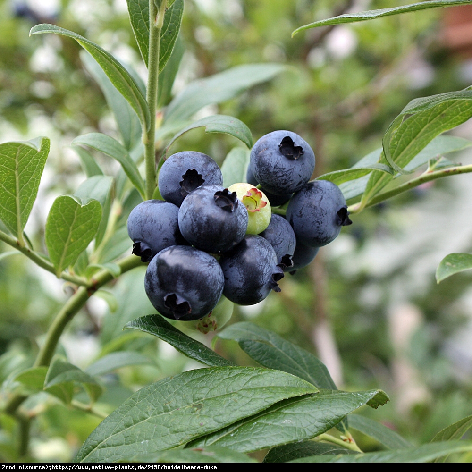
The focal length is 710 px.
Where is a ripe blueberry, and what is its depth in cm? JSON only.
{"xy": [184, 282], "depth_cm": 15.7}
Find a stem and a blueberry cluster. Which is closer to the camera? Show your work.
Stem: pixel (340, 442), depth ≈ 18.2 cm
Blueberry cluster: pixel (233, 227), depth ≈ 16.1 cm
Depths: 16.1 < 18.2
Answer: blueberry cluster
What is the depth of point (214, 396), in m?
0.15
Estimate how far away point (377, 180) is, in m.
0.19
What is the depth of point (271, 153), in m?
0.18
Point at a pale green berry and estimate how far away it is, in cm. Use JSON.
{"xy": [254, 206], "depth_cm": 17.2}
